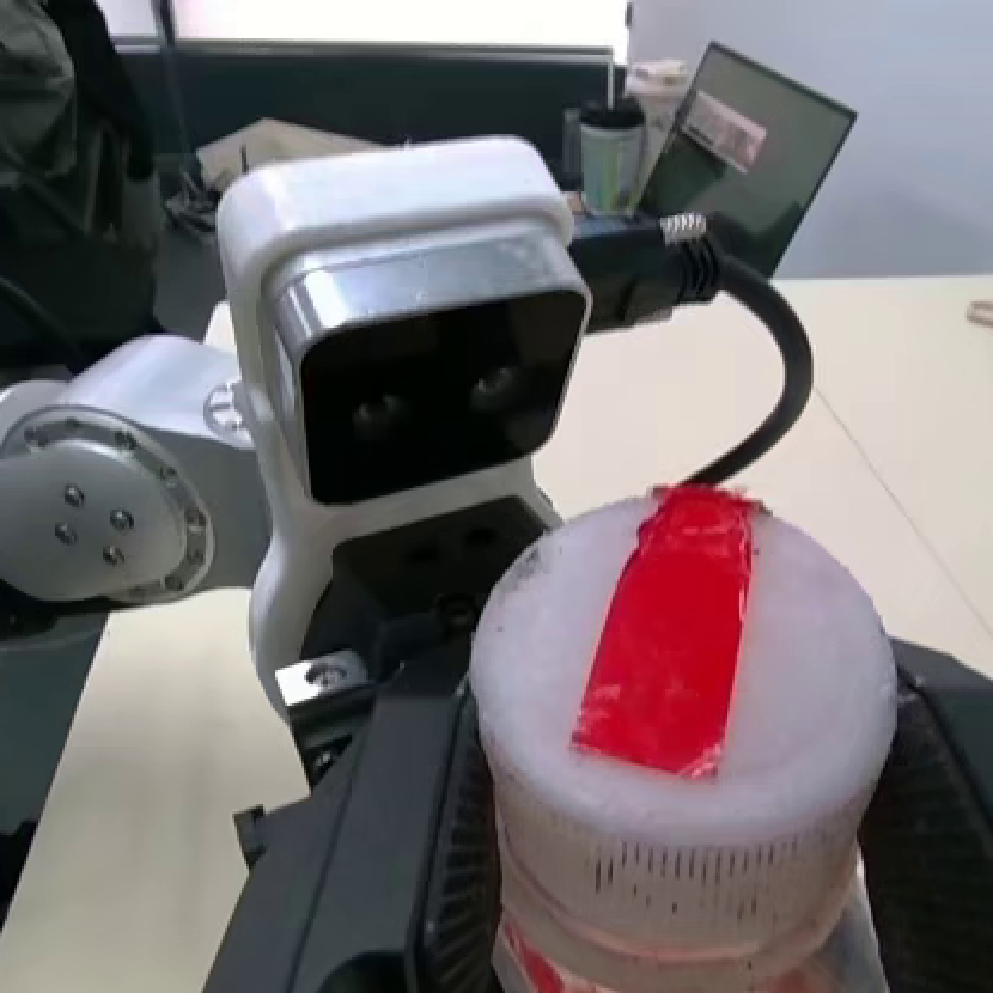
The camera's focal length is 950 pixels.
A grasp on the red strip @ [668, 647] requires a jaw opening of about 11mm.
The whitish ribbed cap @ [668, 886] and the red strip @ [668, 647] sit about 19mm from each other.
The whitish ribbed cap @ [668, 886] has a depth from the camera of 74mm.
